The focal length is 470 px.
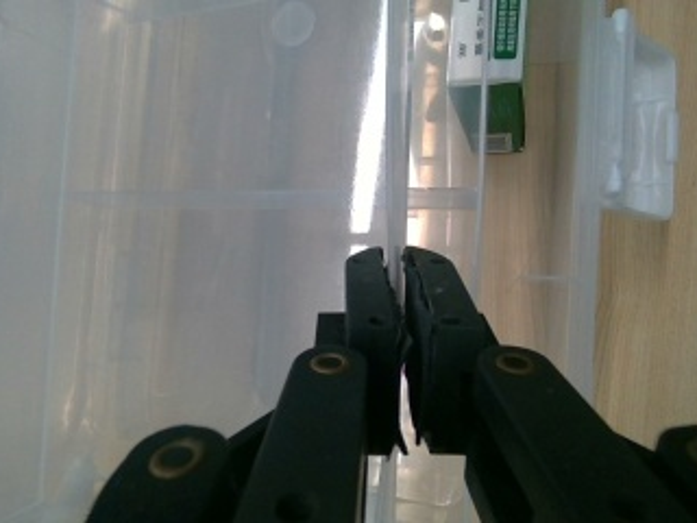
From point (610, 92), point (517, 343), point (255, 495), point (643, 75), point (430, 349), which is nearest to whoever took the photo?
point (255, 495)

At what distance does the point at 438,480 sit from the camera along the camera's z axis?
0.262m

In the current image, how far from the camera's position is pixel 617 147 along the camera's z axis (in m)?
0.162

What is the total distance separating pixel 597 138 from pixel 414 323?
0.361ft

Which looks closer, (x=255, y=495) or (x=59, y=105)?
(x=255, y=495)

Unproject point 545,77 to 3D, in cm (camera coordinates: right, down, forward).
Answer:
(10.7, -10.0, 25.6)

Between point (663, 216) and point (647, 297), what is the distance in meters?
0.064

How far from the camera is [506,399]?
6.4 cm

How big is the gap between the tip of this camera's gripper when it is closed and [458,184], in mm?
166

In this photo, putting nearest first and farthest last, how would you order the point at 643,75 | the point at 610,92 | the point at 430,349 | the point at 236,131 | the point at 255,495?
the point at 255,495
the point at 430,349
the point at 610,92
the point at 643,75
the point at 236,131

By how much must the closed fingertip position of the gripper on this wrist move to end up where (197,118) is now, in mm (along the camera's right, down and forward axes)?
(-85, -79, 123)

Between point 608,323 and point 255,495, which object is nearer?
point 255,495

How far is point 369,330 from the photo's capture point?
8.2 centimetres

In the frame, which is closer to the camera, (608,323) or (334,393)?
(334,393)

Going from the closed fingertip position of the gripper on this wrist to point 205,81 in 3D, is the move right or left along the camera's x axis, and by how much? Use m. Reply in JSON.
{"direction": "left", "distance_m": 0.080}

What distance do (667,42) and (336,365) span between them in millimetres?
262

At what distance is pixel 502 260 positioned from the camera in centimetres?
25.8

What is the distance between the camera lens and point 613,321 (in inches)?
9.38

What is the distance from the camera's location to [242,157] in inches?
8.91

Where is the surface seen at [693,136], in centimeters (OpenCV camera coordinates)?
(17.0, -6.2, 23.1)

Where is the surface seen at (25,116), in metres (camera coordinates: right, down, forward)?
(-0.182, -0.082, 0.263)

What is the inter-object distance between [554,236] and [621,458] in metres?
0.214

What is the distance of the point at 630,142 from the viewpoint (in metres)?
0.179

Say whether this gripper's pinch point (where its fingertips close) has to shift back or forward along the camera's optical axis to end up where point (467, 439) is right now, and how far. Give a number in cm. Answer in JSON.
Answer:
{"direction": "back", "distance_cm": 3.4}

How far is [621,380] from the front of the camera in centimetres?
23.6
